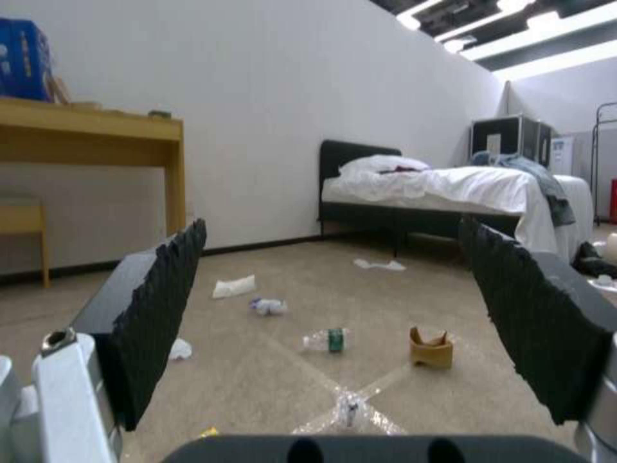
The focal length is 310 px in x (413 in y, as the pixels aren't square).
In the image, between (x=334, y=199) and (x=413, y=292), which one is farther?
(x=334, y=199)

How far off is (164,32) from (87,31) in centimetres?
50.4

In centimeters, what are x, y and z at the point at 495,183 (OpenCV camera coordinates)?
(122.5, -24.0, 204.9)

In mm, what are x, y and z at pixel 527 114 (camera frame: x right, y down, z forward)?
(4199, -1704, 5977)

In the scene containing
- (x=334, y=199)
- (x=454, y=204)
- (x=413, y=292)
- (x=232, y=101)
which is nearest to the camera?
(x=413, y=292)

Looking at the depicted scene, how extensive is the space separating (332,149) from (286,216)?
79.8 cm

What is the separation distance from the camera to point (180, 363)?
109.2 cm

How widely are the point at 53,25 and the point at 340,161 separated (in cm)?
251.5

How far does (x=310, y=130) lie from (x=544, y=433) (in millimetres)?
2821

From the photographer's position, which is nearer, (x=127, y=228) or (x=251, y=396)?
(x=251, y=396)

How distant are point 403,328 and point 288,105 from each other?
7.318 ft

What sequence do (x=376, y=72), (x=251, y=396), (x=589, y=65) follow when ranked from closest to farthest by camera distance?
(x=251, y=396) < (x=376, y=72) < (x=589, y=65)

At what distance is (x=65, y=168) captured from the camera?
81.49 inches

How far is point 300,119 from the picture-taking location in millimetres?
3200

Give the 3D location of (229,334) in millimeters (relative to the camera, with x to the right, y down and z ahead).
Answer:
(-331, 321, 1307)

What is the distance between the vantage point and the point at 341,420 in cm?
80.1

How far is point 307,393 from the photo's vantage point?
0.94m

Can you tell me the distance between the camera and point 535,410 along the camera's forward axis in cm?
86.4

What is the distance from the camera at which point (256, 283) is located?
76.87 inches

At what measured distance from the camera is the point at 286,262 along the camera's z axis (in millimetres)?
2500

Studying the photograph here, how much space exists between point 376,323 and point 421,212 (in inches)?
51.23

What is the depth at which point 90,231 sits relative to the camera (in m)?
2.16

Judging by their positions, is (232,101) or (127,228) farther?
(232,101)
